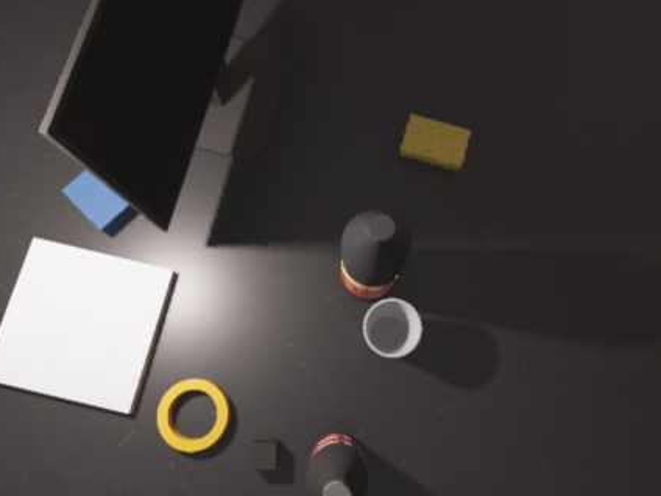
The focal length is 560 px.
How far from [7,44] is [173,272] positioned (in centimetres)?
53.0

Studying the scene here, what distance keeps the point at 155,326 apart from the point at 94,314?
98mm

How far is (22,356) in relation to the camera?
0.883m

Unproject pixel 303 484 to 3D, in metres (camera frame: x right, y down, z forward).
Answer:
(-0.041, 0.360, 0.854)

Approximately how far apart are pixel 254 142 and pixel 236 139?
3.3cm

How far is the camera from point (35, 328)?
892mm

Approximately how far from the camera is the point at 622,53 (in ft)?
3.305

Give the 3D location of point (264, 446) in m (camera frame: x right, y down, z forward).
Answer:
(-0.098, 0.294, 0.831)

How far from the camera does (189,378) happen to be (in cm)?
89.2

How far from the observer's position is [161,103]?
709 millimetres

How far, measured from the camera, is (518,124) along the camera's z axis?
97.9 cm

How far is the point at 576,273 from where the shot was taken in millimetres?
919

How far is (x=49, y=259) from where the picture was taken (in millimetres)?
916

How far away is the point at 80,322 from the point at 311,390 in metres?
0.378

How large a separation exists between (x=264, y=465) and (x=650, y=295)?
26.82 inches

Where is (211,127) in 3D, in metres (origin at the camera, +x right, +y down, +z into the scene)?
(-0.206, -0.209, 0.975)

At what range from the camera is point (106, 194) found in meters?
0.909
